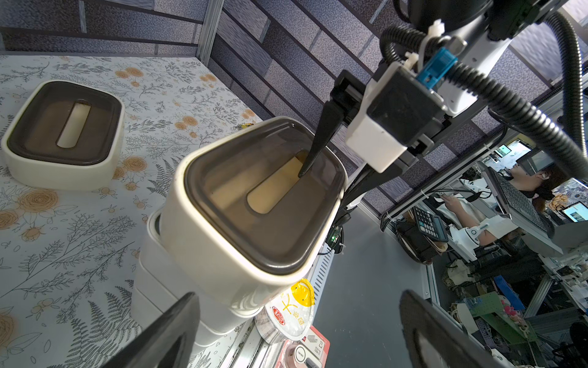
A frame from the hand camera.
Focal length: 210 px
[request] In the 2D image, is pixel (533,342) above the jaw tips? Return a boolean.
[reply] False.
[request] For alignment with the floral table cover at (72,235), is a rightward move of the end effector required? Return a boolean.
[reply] False
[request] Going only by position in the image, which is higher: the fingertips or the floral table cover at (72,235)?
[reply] In the image, the floral table cover at (72,235) appears higher than the fingertips.
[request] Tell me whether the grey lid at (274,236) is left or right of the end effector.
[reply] Easy: left.
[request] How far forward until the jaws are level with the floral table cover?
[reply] 18.9 cm or so.
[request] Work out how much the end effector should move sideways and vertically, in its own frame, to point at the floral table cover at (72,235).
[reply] Shift 34.8 cm to the left and 12.5 cm down.
